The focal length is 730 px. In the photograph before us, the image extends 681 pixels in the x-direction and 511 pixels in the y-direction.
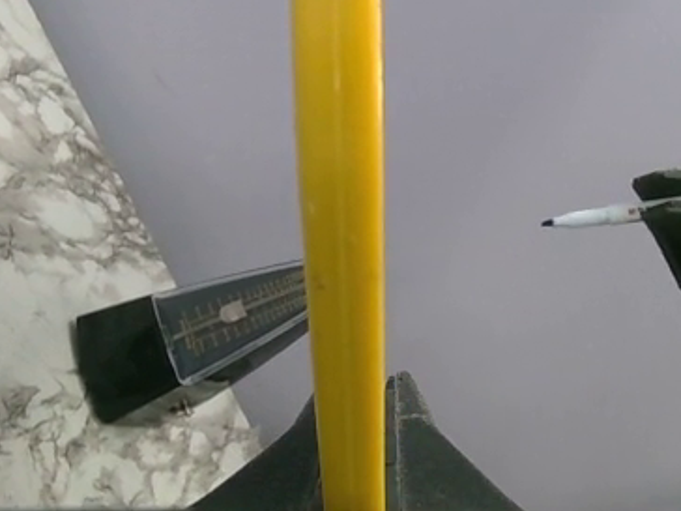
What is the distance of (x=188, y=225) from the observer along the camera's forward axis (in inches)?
34.01

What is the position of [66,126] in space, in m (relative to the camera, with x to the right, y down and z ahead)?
(-0.271, -0.128, 0.759)

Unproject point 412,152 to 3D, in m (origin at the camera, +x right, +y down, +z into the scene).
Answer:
(0.080, -0.113, 0.812)

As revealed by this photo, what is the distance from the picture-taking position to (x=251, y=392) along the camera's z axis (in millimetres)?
858

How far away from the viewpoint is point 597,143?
0.777 metres

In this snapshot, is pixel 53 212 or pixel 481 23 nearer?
pixel 53 212

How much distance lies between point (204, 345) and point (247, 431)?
0.259 meters

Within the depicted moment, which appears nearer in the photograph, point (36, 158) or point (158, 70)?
point (36, 158)

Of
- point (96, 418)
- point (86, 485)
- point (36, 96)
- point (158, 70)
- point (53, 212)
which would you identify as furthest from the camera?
point (158, 70)

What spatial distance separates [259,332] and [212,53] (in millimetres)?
390

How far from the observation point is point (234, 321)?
1.929 ft

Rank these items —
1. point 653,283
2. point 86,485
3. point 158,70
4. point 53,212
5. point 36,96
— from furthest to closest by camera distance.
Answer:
point 158,70, point 653,283, point 36,96, point 53,212, point 86,485

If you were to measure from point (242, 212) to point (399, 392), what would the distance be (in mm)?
741

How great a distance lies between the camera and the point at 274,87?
0.832 meters

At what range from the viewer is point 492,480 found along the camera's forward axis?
2.755ft

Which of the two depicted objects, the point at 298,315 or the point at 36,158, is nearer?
the point at 298,315

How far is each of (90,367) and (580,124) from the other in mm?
543

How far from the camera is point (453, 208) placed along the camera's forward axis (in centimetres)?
81.1

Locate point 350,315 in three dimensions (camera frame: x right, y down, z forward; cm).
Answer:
(0.1, 0.5, 6.1)

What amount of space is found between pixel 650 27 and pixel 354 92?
2.638ft

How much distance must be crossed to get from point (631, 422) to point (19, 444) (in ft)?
2.069

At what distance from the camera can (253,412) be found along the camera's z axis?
859 millimetres

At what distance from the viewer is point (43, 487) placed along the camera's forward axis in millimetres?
491
